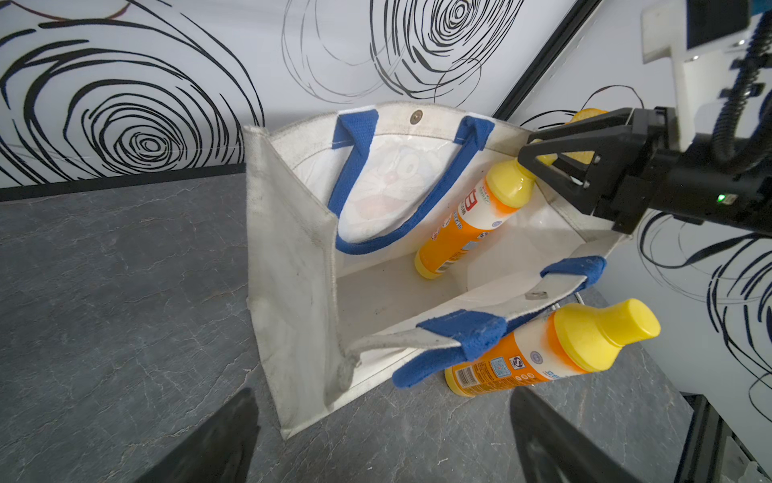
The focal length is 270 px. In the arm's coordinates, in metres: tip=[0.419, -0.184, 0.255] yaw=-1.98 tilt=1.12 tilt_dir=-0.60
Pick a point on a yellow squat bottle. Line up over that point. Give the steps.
Yellow squat bottle: at (572, 341)
Going straight down, the gripper lands at: (299, 431)
Offset right in the image ≈ 0.189 m
Offset up in the image ≈ 0.052 m
Image right, in the arm's axes = (cos(yaw), sin(yaw)) = (cos(-1.98), sin(-1.98)) = (-0.398, -0.917)
Image up, in the arm's axes = (-sin(yaw), cos(yaw)) = (0.917, -0.398)
Move = offset right · image right + offset up · image up = 0.189 · (-0.398, -0.917) + 0.052 · (0.917, -0.398) = (-0.028, -0.194) m
Goal = tip + move = (0.419, -0.184) + (-0.028, -0.194) = (0.391, -0.378) m
Distance to move = √((-0.028)² + (-0.194)²) = 0.196 m
Lined up before moving (within 0.02 m)? 0.196 ≥ 0.02, so no
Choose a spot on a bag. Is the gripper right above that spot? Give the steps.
Bag: at (382, 166)
Going straight down, the gripper lands at: (299, 431)
Offset right in the image ≈ 0.026 m
Offset up in the image ≈ 0.201 m
Image right, in the arm's axes = (cos(yaw), sin(yaw)) = (cos(-1.98), sin(-1.98)) = (-0.398, -0.917)
Image up, in the arm's axes = (-sin(yaw), cos(yaw)) = (0.917, -0.398)
Move = offset right · image right + offset up · image up = 0.026 · (-0.398, -0.917) + 0.201 · (0.917, -0.398) = (0.174, -0.104) m
Goal = tip + move = (0.419, -0.184) + (0.174, -0.104) = (0.593, -0.288) m
Distance to move = √(0.174² + (-0.104)²) = 0.203 m
Lined up (within 0.02 m)? 0.203 ≥ 0.02, so no
